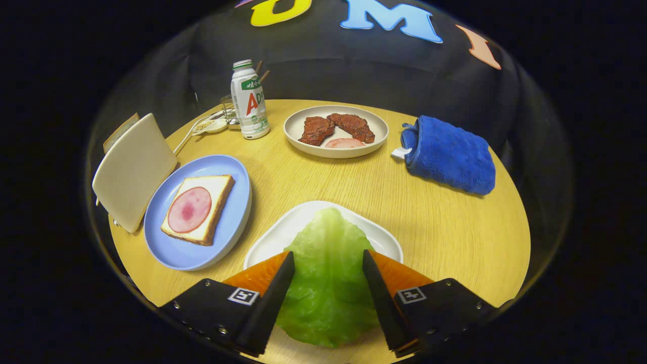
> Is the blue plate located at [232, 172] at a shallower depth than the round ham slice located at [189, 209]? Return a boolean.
false
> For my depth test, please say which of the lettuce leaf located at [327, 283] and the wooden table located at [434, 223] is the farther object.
the wooden table
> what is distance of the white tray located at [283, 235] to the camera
16.7 cm
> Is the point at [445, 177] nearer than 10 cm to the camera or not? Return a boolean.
false
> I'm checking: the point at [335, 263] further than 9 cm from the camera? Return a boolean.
true
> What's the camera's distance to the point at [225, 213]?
17.8 cm
